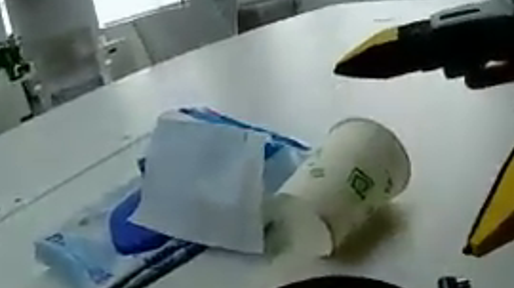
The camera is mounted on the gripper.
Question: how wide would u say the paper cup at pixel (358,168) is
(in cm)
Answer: It's about 5.6 centimeters across.

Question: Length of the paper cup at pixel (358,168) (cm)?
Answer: My estimate is 10.1 centimeters.

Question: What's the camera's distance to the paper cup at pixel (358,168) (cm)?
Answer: About 25.5 centimeters.

